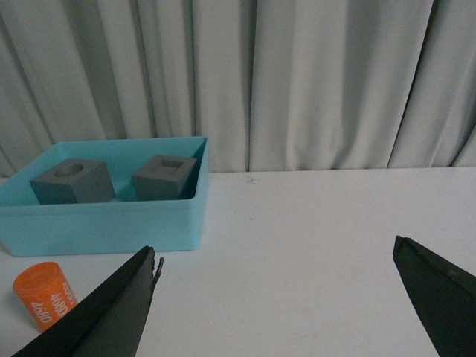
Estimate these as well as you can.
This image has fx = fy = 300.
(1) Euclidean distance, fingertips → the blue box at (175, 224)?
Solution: 35.5 cm
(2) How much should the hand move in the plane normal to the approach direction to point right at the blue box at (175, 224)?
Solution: 10.2 cm left, then 20.5 cm down
